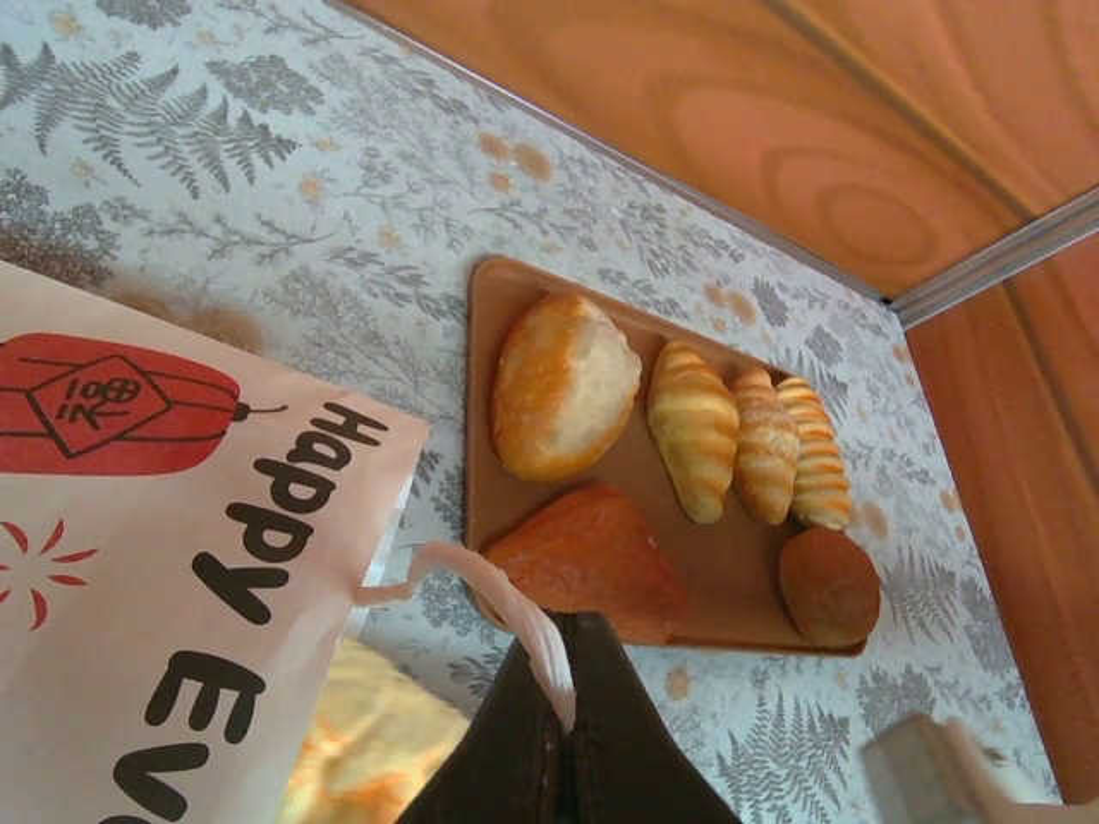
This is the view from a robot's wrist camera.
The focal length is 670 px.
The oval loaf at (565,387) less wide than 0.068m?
No
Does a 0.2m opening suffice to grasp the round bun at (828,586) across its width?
Yes
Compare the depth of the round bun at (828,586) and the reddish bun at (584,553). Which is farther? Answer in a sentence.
In this photo, of the round bun at (828,586) and the reddish bun at (584,553), the more distant one is the round bun.
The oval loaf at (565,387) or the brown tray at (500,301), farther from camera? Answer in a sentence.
Comparing the brown tray at (500,301) and the oval loaf at (565,387), the more distant object is the brown tray.
